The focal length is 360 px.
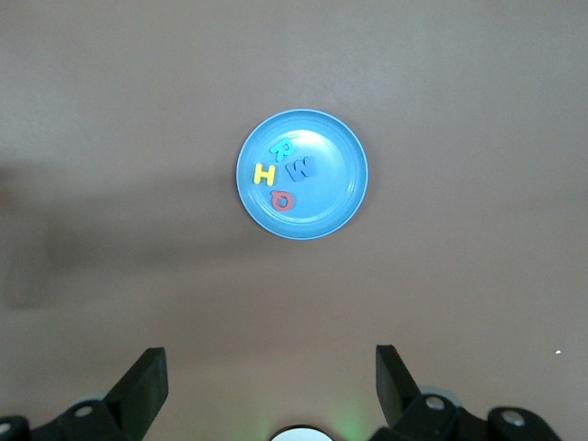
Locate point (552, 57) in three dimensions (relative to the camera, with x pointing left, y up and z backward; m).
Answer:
(-0.375, 0.240, -0.514)

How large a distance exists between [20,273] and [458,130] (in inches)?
29.57

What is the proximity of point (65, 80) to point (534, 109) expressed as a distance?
2.294 feet

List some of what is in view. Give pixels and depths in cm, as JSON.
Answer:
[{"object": "blue plate", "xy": [344, 197], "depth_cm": 55.4}]

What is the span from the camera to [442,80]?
521mm

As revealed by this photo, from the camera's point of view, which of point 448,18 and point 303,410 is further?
point 303,410

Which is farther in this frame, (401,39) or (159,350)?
(401,39)

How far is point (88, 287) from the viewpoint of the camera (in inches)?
23.72

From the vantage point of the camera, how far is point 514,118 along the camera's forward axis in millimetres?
536

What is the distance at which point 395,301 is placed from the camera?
0.616m

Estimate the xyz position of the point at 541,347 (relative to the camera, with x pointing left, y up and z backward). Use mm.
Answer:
(-449, -230, -644)

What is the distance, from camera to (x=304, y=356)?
642 mm

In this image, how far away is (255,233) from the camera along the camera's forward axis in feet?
1.904

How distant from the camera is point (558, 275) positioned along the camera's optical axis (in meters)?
0.605

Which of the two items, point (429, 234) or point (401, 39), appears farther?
point (429, 234)

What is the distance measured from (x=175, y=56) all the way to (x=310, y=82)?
0.197 metres

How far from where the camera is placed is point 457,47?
0.510m

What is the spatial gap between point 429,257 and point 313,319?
0.224 m
